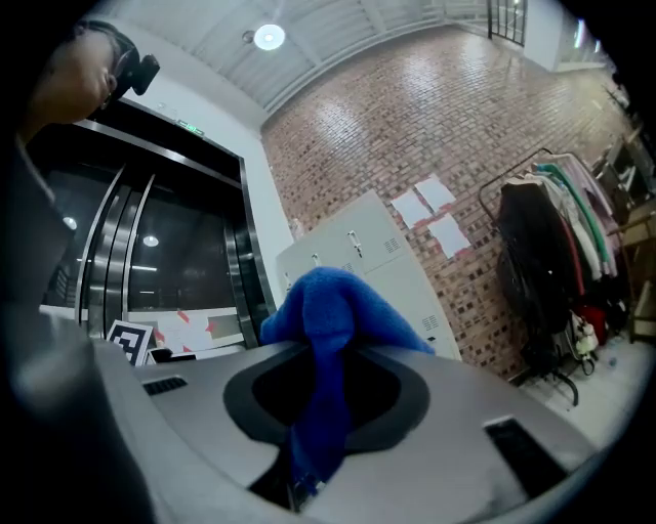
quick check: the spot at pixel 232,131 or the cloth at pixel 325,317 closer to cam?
the cloth at pixel 325,317
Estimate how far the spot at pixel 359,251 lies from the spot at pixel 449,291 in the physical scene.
0.744 m
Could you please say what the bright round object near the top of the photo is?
It is a ceiling light that is switched on.
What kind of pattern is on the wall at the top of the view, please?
It has a brick pattern, with many small blocks in reddish, brown and tan tones.
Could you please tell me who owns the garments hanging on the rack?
I'm sorry, but the photo doesn't show who owns them.
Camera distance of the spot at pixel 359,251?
0.880 m
